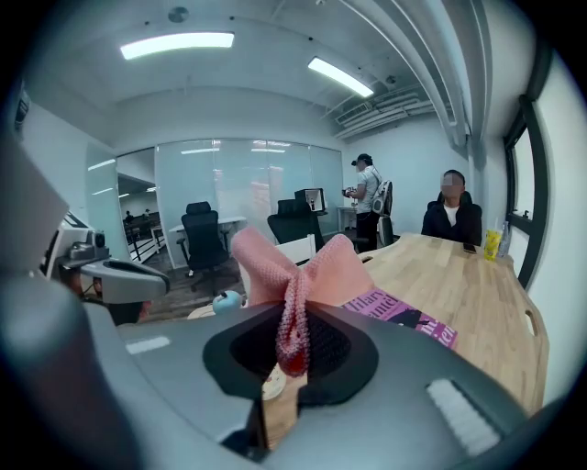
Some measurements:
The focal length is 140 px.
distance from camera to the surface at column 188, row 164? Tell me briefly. Roughly 1.98 meters.
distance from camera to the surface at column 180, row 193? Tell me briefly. Roughly 2.00 meters.
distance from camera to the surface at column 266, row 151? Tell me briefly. Roughly 2.63 meters.
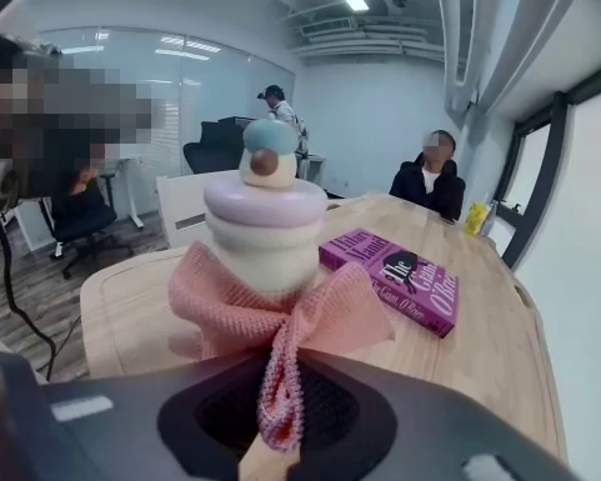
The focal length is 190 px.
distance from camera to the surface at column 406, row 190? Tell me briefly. Roughly 1.15 meters.
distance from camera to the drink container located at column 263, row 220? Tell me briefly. Roughly 0.09 meters.
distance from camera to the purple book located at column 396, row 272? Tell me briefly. Roughly 0.29 meters.
